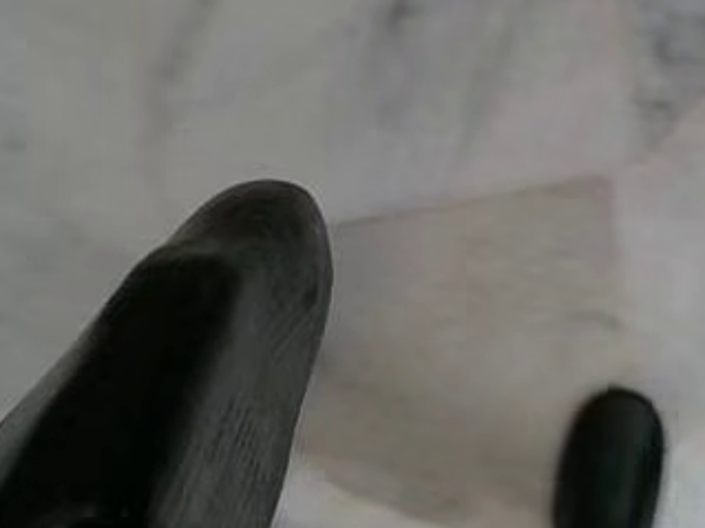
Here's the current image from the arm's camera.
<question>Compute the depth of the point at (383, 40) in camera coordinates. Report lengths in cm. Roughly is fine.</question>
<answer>69 cm</answer>
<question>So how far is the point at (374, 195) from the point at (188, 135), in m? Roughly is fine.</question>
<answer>0.17 m</answer>
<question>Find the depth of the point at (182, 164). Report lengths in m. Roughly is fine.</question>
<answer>0.75 m</answer>
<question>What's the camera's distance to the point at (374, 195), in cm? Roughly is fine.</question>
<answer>69 cm</answer>
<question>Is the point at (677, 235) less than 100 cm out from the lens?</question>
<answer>yes</answer>
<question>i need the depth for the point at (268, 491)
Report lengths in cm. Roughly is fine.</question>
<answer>8 cm</answer>
